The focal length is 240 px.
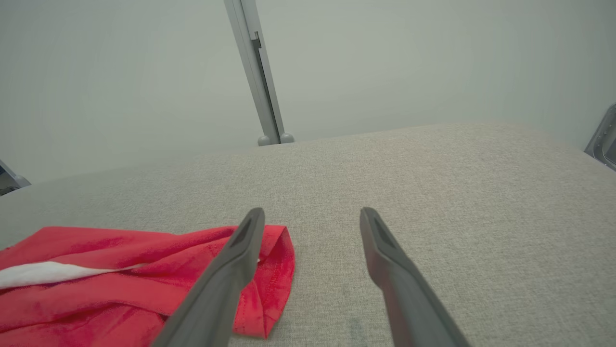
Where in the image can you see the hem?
(269,274)

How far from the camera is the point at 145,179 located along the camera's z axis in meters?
0.369

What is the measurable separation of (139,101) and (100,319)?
2.328 ft

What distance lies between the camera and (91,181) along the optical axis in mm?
403

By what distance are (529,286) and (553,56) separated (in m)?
0.723

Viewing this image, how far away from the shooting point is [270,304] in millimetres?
170

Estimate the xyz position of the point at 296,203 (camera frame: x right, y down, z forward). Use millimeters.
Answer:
(-13, 13, 262)

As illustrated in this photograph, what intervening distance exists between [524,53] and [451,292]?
2.333 ft

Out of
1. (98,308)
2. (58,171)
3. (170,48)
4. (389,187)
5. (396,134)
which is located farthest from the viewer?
(58,171)

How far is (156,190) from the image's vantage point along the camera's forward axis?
1.082 ft

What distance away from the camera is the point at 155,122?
70.6cm

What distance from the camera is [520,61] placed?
1.871ft

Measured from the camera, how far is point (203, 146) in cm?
75.5

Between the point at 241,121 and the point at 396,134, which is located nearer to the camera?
the point at 396,134

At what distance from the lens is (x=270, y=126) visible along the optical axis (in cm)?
71.5

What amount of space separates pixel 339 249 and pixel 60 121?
3.204 ft

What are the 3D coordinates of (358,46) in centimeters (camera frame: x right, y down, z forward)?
(12.3, -35.3, 57.0)

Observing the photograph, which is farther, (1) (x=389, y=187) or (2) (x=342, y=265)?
(1) (x=389, y=187)
